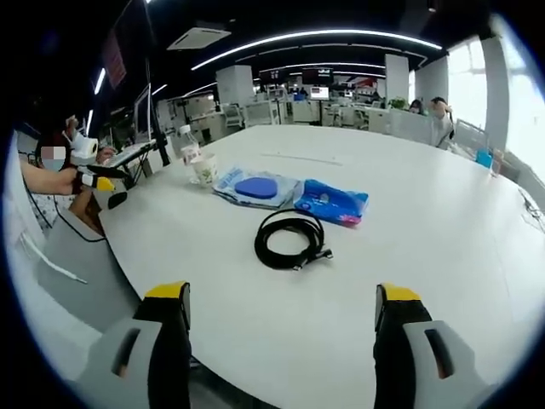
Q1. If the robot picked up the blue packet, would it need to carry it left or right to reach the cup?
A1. left

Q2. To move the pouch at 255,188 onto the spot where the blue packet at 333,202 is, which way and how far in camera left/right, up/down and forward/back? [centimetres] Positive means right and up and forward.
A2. (+16.1, -3.3, -6.8)

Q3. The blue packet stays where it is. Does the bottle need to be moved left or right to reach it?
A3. right

